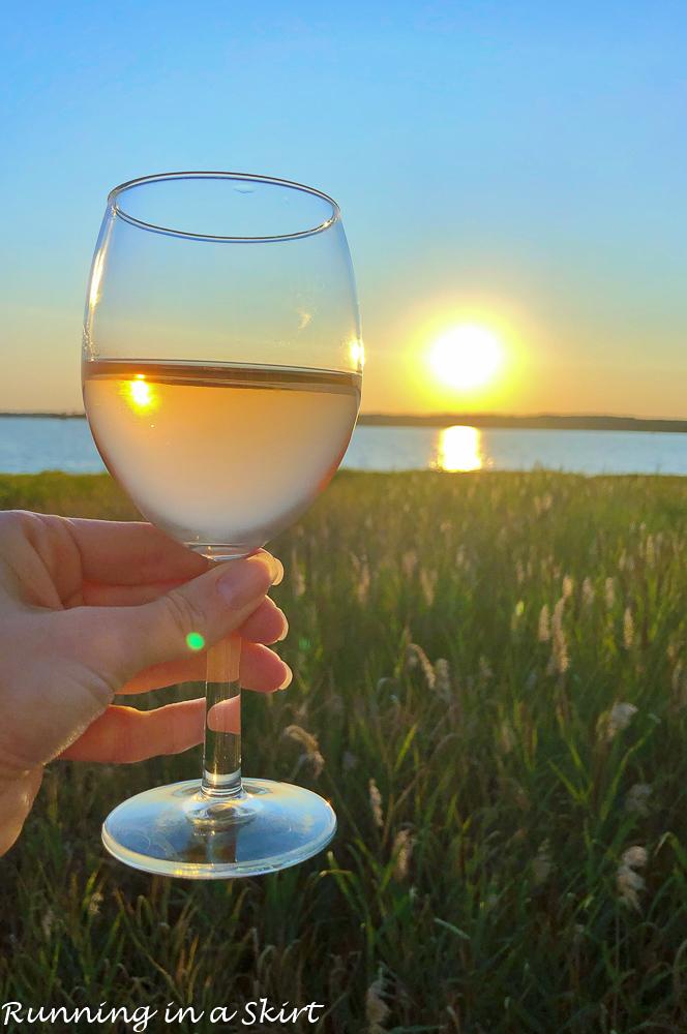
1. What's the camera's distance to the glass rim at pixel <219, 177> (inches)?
Looks like 12.3 inches.
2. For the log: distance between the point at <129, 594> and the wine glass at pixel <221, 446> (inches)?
Roughly 6.1 inches in a straight line.
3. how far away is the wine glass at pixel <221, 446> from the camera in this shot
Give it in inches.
Roughly 11.5 inches from the viewpoint.
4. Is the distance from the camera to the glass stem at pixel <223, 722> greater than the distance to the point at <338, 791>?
no
